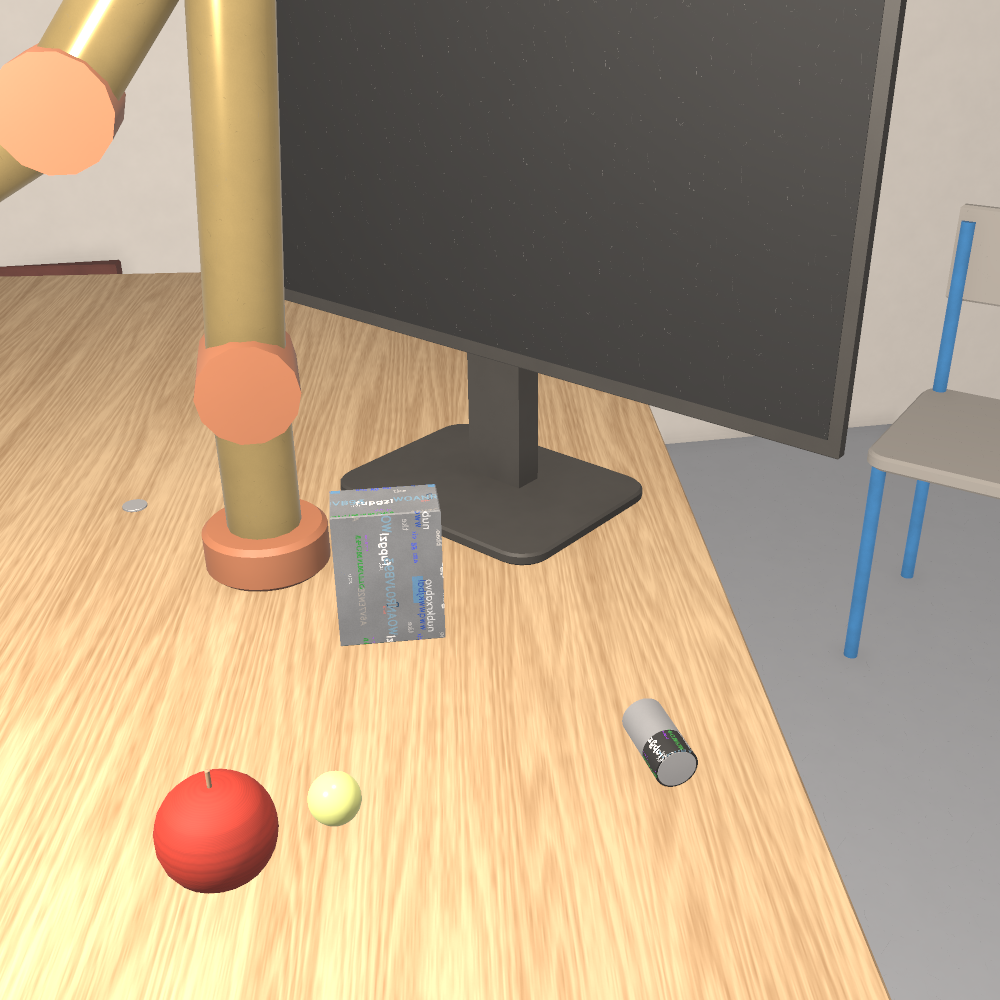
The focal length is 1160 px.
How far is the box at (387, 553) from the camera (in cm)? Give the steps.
Actual span: about 10.6 cm
Edges: (382, 488), (395, 641)
Apparent span = sqrt((395 - 382)^2 + (641 - 488)^2) = 154 px
Distance from the camera = focal length * actual span / apparent span = 1160 * 10.6 / 154 = 79.8 cm
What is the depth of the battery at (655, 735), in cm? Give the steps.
Actual span: about 5.5 cm
Edges: (634, 702), (685, 781)
Apparent span = sqrt((685 - 634)^2 + (781 - 702)^2) = 94 px
Distance from the camera = focal length * actual span / apparent span = 1160 * 5.5 / 94 = 67.9 cm
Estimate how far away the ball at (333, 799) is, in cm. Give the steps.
Actual span: about 2.8 cm
Edges: (315, 818), (354, 779)
Apparent span = sqrt((354 - 315)^2 + (818 - 779)^2) = 55 px
Distance from the camera = focal length * actual span / apparent span = 1160 * 2.8 / 55 = 59.1 cm
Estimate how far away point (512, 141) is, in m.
0.832
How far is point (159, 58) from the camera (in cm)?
264.2
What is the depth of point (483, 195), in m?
0.868
